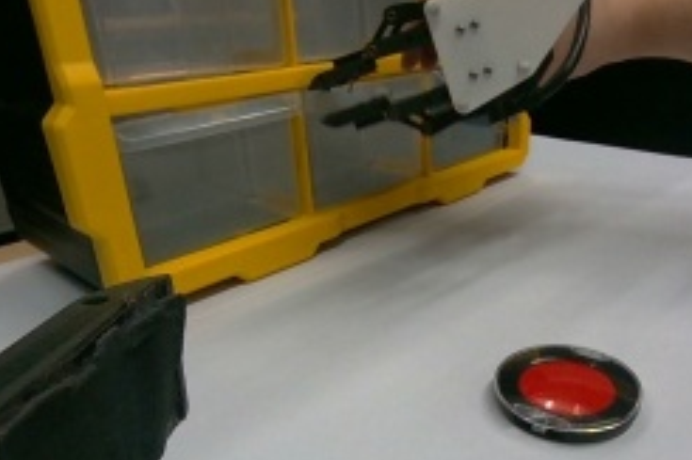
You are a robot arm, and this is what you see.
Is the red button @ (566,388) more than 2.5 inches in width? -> no
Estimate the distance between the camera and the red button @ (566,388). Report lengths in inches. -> 10.1 inches
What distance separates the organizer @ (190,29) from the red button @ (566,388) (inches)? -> 10.3 inches
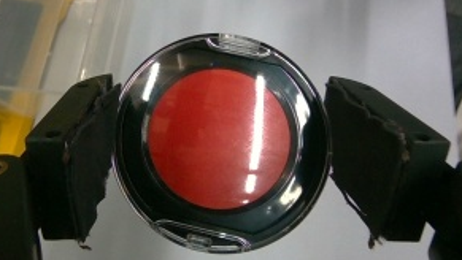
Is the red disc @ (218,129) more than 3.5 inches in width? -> no
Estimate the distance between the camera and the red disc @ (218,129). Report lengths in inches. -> 3.5 inches
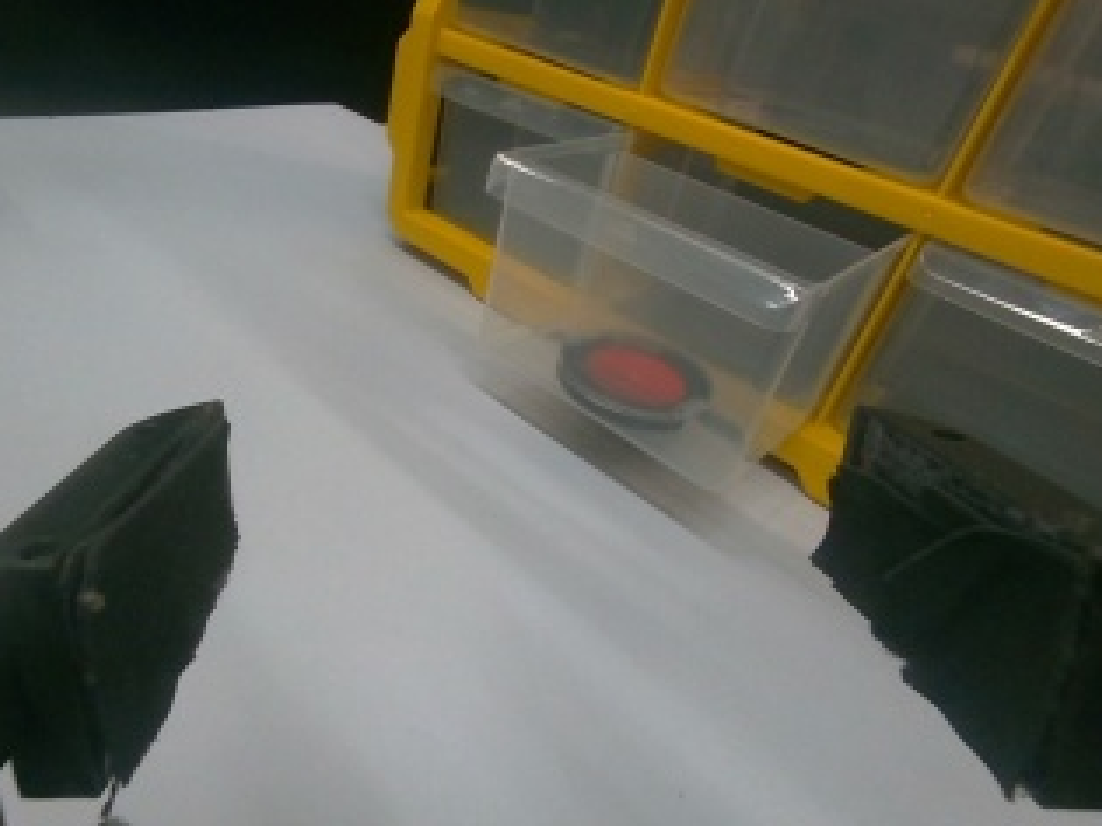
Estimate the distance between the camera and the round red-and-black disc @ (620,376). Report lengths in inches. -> 10.5 inches
